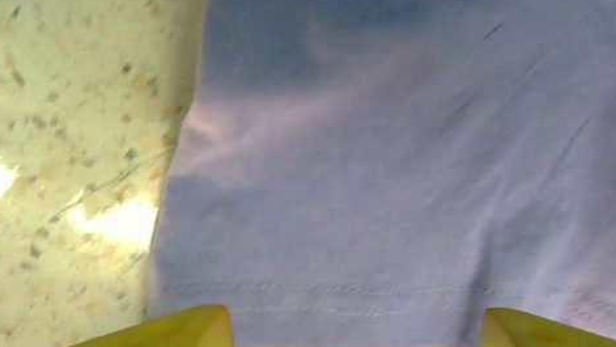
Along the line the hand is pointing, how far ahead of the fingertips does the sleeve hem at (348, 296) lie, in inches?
1.9

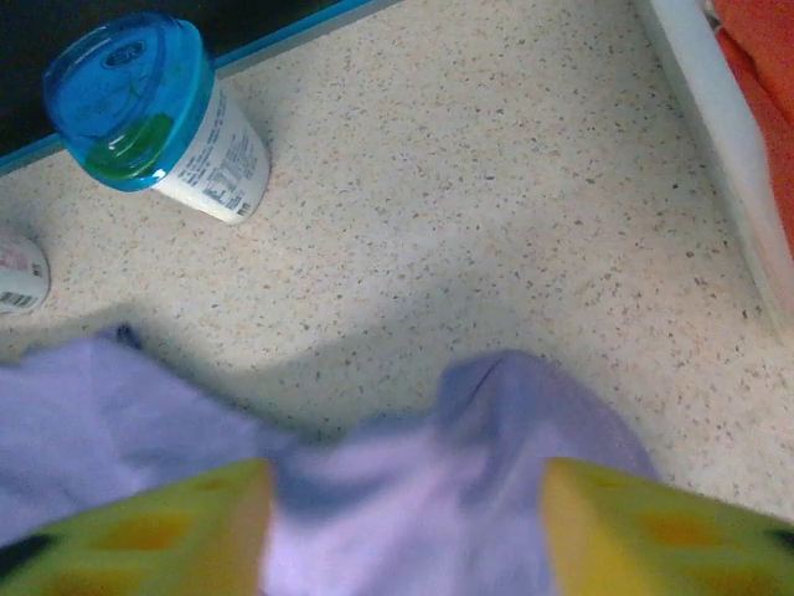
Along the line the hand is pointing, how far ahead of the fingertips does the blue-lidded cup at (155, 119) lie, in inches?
7.5

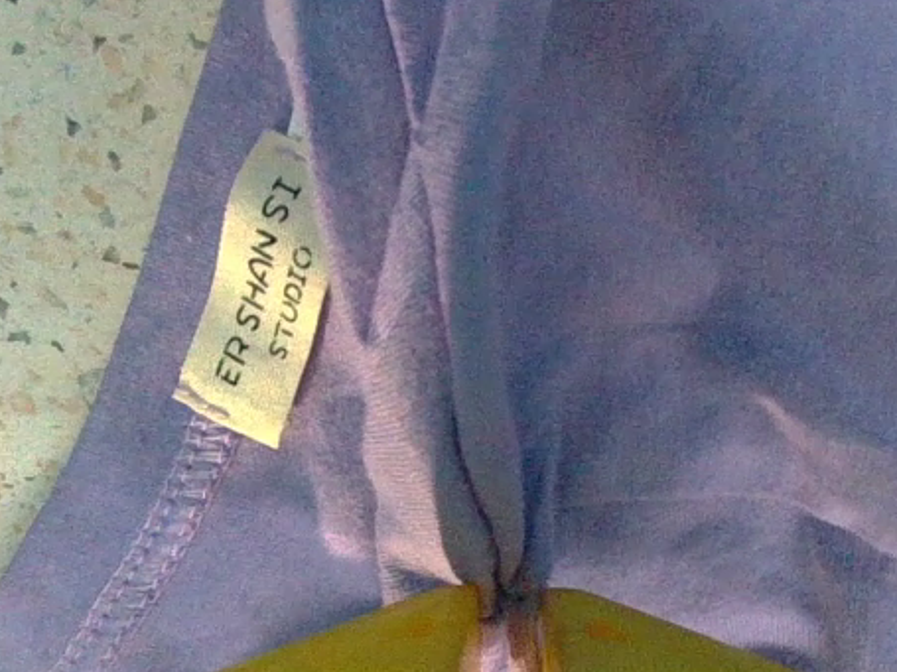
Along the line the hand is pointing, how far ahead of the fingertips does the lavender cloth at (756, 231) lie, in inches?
0.9

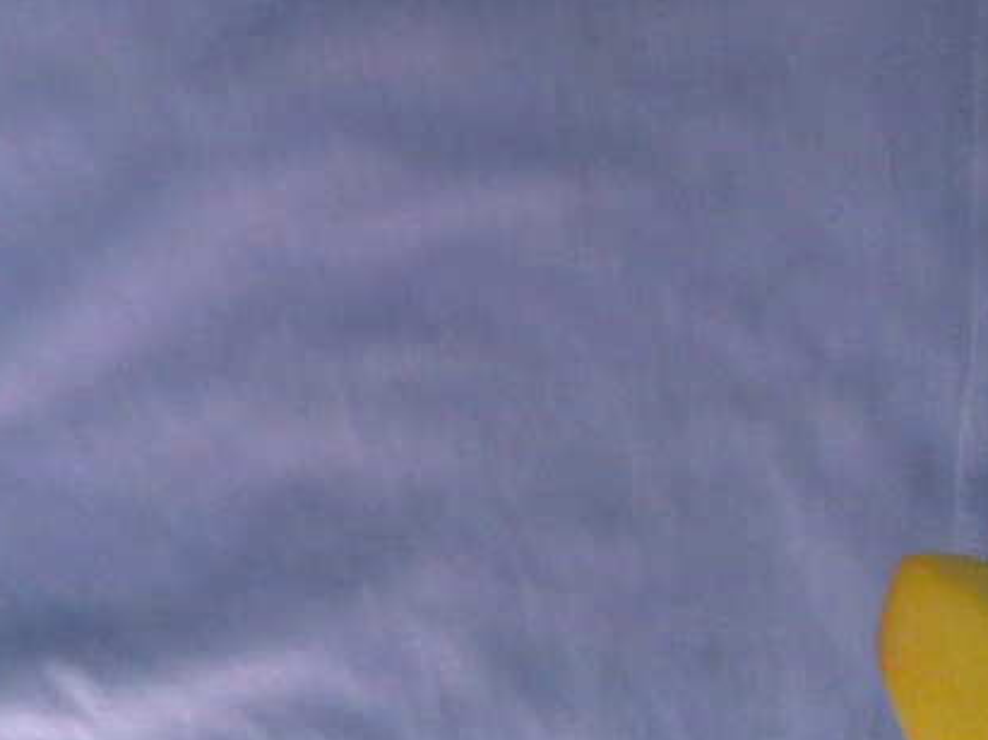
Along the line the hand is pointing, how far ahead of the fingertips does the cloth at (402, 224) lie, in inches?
4.1

